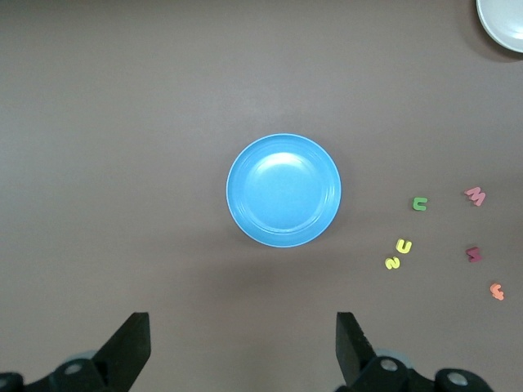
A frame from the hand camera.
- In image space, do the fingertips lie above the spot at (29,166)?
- No.
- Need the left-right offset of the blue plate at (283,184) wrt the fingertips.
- Roughly 4.5 centimeters to the right for the blue plate.
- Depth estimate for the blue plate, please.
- It's roughly 56.2 centimeters from the lens.
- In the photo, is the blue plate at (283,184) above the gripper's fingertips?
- Yes.
